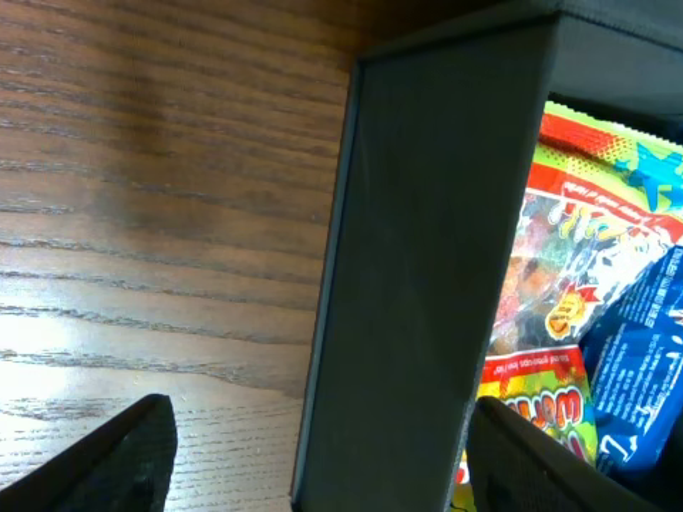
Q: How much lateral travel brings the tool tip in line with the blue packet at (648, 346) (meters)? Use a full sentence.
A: The sideways correction needed to align the end effector with the blue packet at (648, 346) is 0.143 meters to the right.
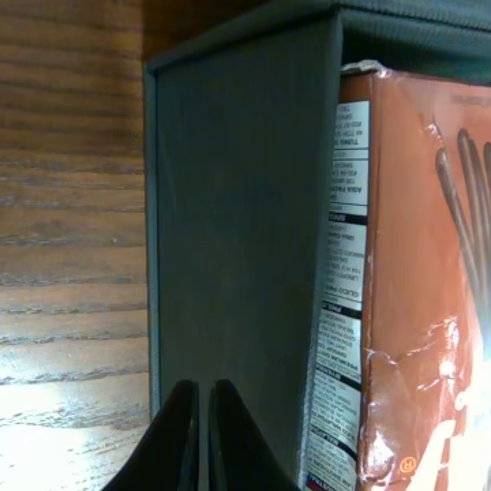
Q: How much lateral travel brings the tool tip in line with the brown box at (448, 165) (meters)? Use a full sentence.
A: The sideways correction needed to align the end effector with the brown box at (448, 165) is 0.045 meters to the right.
